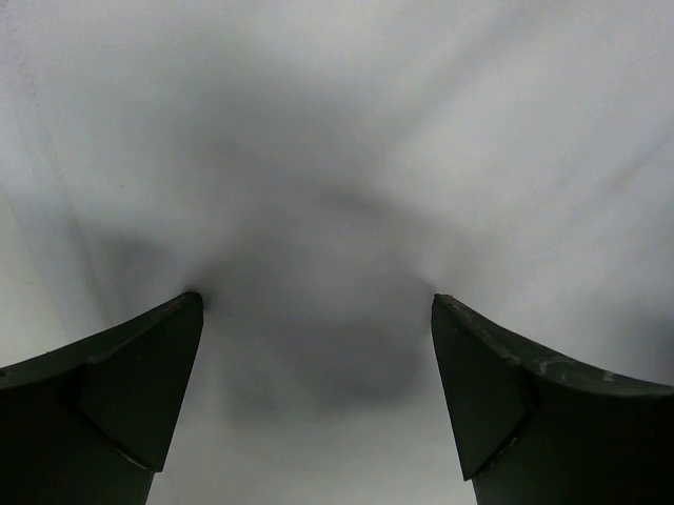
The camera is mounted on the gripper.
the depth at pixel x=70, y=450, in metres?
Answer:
0.077 m
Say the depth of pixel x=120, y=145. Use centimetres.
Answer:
13.0 cm
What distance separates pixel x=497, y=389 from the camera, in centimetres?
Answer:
8.9 cm
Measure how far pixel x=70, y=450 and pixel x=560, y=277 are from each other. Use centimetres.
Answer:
16.2 cm
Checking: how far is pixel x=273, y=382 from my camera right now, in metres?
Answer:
0.168 m
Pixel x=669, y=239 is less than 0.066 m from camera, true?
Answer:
No
